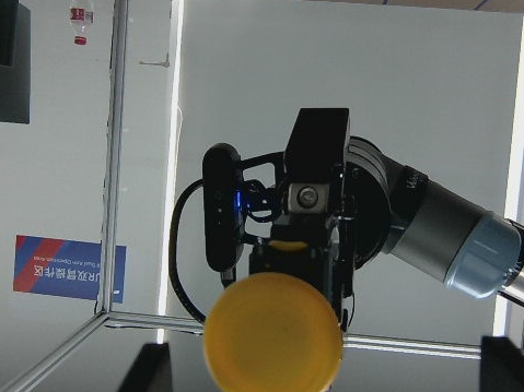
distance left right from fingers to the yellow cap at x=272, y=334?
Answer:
0.015 m left, roughly.
